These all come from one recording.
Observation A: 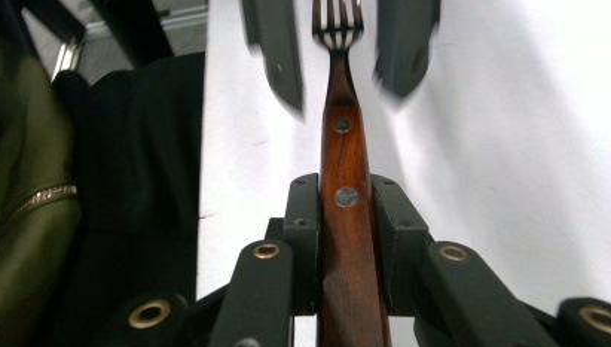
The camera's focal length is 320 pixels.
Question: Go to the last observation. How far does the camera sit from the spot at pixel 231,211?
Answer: 150 millimeters.

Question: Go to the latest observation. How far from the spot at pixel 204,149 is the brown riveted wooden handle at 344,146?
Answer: 101 millimeters.

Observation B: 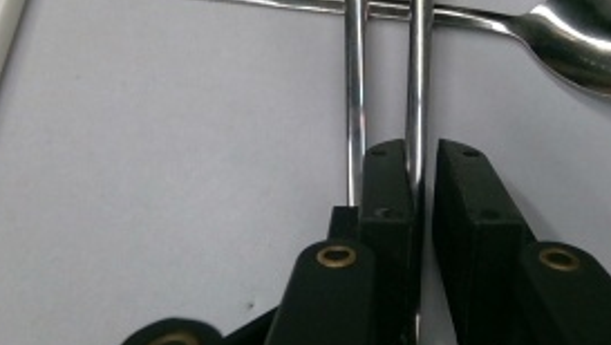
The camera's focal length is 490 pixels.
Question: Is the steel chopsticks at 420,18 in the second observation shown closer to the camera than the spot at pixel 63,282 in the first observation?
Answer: Yep.

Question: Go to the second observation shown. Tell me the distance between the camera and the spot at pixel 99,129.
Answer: 126 millimeters.

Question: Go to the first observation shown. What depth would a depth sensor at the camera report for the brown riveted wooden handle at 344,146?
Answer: 88 millimeters.

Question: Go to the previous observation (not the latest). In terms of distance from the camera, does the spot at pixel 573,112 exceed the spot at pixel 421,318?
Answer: Yep.

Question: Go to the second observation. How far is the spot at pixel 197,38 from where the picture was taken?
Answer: 130 millimeters.

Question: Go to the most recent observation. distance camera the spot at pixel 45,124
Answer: 128 millimeters.

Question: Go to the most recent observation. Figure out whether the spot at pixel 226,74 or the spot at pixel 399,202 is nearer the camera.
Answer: The spot at pixel 399,202.

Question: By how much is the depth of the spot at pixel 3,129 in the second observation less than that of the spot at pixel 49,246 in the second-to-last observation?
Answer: 54 millimeters.

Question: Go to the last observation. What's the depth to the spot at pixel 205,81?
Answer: 126 millimeters.

